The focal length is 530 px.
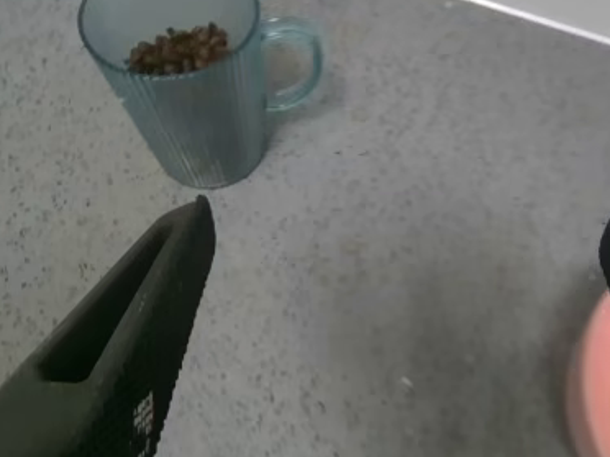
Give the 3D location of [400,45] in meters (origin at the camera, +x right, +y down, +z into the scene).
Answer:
(0.073, -0.138, 0.401)

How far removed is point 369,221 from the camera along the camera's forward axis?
33.4 cm

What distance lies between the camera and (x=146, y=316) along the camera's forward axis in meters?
0.091

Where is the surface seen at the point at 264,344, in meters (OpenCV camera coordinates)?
(-0.022, 0.065, 0.300)

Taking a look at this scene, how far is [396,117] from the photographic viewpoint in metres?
0.371

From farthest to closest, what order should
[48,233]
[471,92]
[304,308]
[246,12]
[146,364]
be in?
[471,92], [48,233], [304,308], [246,12], [146,364]

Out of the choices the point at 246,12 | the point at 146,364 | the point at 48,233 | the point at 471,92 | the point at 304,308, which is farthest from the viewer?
the point at 471,92

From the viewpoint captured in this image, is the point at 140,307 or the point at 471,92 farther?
the point at 471,92

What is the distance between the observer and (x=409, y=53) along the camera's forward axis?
398mm

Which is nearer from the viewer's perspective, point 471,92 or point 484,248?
point 484,248

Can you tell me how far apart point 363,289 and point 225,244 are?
8.8 cm

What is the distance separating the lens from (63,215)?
342 mm

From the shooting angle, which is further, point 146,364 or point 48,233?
point 48,233

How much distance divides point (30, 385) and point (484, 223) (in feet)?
0.972

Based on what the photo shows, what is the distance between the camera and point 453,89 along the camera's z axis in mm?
382

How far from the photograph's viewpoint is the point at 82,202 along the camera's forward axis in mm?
345

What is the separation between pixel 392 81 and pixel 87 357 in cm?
33.9

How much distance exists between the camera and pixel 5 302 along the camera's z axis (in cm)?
31.7

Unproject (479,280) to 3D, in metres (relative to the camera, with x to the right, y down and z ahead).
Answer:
(0.106, 0.032, 0.313)

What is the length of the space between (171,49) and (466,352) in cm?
23.7

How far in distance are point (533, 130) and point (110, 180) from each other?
28.7cm

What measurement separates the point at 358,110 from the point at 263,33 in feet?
0.387

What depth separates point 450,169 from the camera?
1.150 feet
